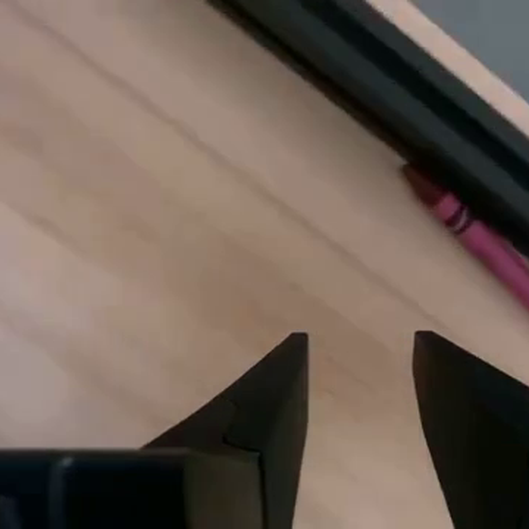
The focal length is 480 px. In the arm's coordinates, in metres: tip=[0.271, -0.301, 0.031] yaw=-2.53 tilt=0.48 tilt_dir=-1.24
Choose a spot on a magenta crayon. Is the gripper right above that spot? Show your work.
Magenta crayon: at (517, 279)
Spot straight below the gripper: (341, 341)
Gap right in the picture: about 0.055 m
Gap up in the picture: about 0.019 m
Picture right, in the arm's axes = (cos(yaw), sin(yaw)) = (cos(-2.53), sin(-2.53)) = (-0.819, -0.574)
Picture up, in the arm's axes = (-sin(yaw), cos(yaw)) = (0.574, -0.819)
Move = gap right * picture right + gap up * picture up = 0.055 * (-0.819, -0.574) + 0.019 * (0.574, -0.819) = (-0.034, -0.047) m
Target = tip + move = (0.271, -0.301) + (-0.034, -0.047) = (0.237, -0.348) m
Distance to move = sqrt((-0.034)^2 + (-0.047)^2) = 0.058 m
Lined up (within 0.02 m)? 0.058 >= 0.02, so no
